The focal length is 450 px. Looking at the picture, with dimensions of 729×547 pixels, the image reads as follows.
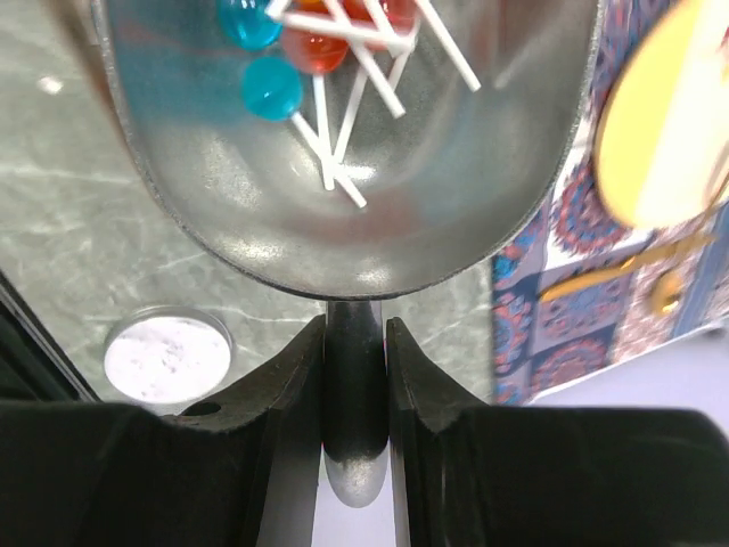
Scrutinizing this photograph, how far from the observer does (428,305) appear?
1.278 feet

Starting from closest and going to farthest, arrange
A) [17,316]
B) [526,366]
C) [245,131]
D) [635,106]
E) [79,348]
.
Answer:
1. [245,131]
2. [17,316]
3. [79,348]
4. [635,106]
5. [526,366]

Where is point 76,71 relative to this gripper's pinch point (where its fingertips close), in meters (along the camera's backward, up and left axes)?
(-0.071, 0.118, 0.142)

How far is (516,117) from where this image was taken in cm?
9.4

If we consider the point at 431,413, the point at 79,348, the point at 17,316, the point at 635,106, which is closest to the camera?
the point at 431,413

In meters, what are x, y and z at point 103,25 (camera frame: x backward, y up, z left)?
(-0.069, 0.039, 0.042)

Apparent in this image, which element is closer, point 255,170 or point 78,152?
point 255,170

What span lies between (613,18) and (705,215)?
9.59 inches

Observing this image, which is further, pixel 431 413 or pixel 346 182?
pixel 346 182

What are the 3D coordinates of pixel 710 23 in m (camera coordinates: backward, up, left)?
(-0.312, 0.175, -0.237)

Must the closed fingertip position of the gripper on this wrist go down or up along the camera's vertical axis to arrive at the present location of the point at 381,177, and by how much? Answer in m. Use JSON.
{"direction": "up", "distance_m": 0.042}

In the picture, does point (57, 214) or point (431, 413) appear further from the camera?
point (57, 214)

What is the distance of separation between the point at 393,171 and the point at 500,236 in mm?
34

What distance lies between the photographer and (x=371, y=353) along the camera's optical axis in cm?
11.9

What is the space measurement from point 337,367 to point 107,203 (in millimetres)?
212

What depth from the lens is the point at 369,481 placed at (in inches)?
4.58

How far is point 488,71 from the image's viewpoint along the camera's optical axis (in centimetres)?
9.7

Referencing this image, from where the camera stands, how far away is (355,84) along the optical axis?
0.11 metres

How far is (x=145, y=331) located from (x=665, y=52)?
1.345 ft

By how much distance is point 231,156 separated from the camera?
0.329ft

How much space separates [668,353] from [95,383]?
2.117 feet

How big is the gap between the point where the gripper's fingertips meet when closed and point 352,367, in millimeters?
33

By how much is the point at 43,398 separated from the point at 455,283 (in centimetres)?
32.0

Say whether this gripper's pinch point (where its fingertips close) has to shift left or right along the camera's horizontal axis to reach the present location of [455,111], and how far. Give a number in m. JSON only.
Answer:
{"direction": "right", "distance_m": 0.024}

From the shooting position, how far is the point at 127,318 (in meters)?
0.30

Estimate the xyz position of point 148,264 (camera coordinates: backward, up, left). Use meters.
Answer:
(-0.286, 0.004, 0.145)

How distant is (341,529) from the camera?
0.49 metres
